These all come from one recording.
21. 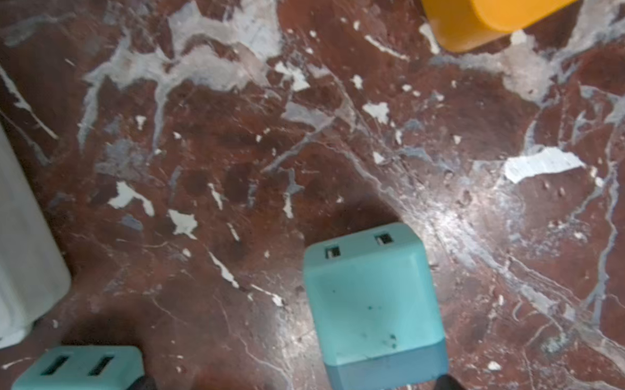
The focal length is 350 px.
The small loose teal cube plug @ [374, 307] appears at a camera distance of 11.6 cm.
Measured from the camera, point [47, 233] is 13.0 cm away.
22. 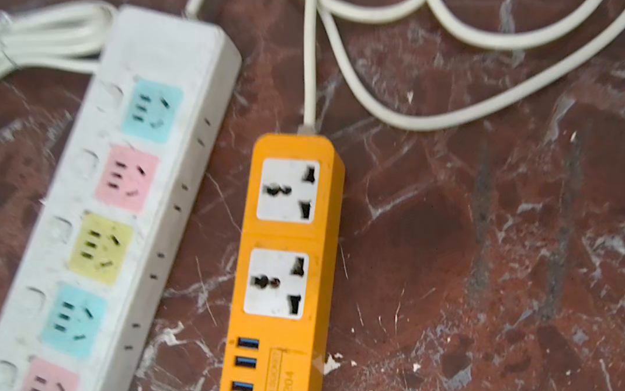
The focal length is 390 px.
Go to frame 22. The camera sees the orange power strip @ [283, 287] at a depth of 22.1 cm.
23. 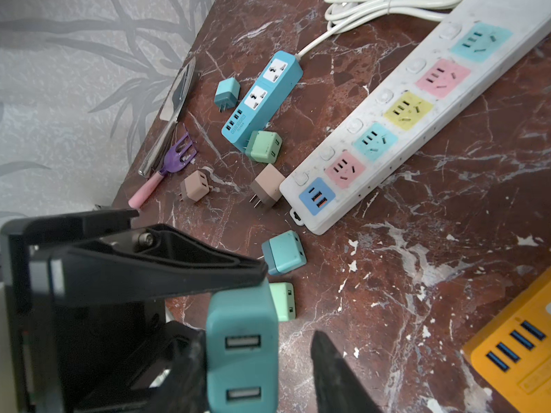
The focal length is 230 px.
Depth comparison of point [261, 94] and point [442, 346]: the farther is point [261, 94].
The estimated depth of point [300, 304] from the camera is 29.0 cm.
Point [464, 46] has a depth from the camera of 25.4 cm.
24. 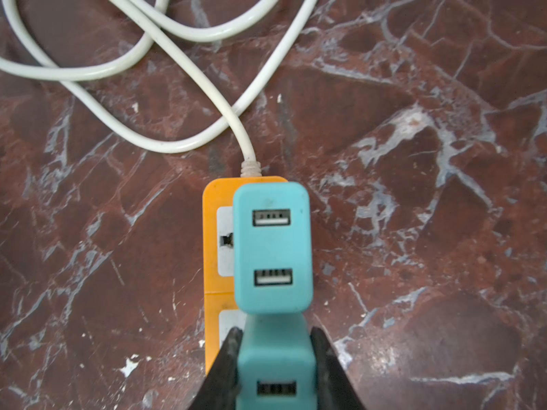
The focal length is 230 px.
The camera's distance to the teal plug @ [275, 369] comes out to 6.9 cm.
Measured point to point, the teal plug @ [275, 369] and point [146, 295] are 12.2 cm apart.
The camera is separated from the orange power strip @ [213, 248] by 11.9 cm.
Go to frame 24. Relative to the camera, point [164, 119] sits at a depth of 16.2 cm.
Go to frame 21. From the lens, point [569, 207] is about 13.6 cm away.
